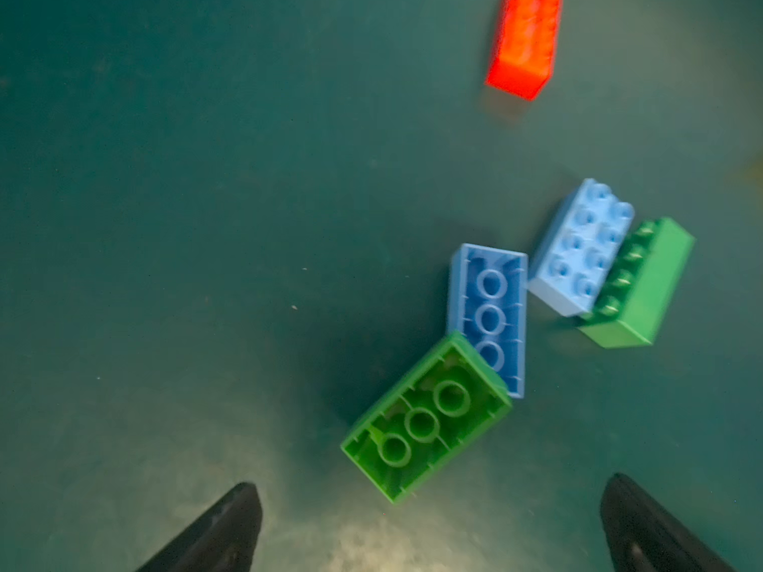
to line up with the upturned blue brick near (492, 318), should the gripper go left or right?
right
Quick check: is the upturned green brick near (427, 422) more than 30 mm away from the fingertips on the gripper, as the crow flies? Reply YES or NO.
YES
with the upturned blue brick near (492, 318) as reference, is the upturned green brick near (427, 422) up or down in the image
down
